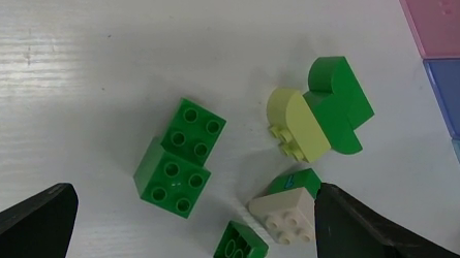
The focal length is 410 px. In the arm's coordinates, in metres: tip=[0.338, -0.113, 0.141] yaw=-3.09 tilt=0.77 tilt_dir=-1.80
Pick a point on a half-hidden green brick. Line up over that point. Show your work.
Half-hidden green brick: pixel (171, 183)
Going straight down, the gripper lands at: (140, 146)
Offset right in the image: about 0.012 m
Offset up in the image: about -0.015 m
Image right, in the arm's axes = (cos(yaw), sin(yaw)) = (cos(-3.09), sin(-3.09)) = (-0.999, -0.052)
Image up, in the arm's axes = (-sin(yaw), cos(yaw)) = (0.052, -0.999)
Move = offset right * image right + offset up * image up = 0.012 * (-0.999, -0.052) + (-0.015) * (0.052, -0.999) = (-0.013, 0.014) m
New position = tip + move = (0.338, -0.113) + (-0.013, 0.014) = (0.325, -0.099) m
Length of the move = sqrt((-0.013)^2 + 0.014^2) = 0.019 m
Lined up already (within 0.02 m)? 0.019 < 0.02, so yes
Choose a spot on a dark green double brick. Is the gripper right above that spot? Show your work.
Dark green double brick: pixel (242, 250)
Going straight down, the gripper lands at: (140, 146)
Offset right in the image: about 0.065 m
Offset up in the image: about -0.068 m
Image right, in the arm's axes = (cos(yaw), sin(yaw)) = (cos(-3.09), sin(-3.09)) = (-0.999, -0.052)
Image up, in the arm's axes = (-sin(yaw), cos(yaw)) = (0.052, -0.999)
Move = offset right * image right + offset up * image up = 0.065 * (-0.999, -0.052) + (-0.068) * (0.052, -0.999) = (-0.068, 0.065) m
New position = tip + move = (0.338, -0.113) + (-0.068, 0.065) = (0.270, -0.048) m
Length of the move = sqrt((-0.068)^2 + 0.065^2) = 0.094 m
Lined up (within 0.02 m)? 0.094 >= 0.02, so no
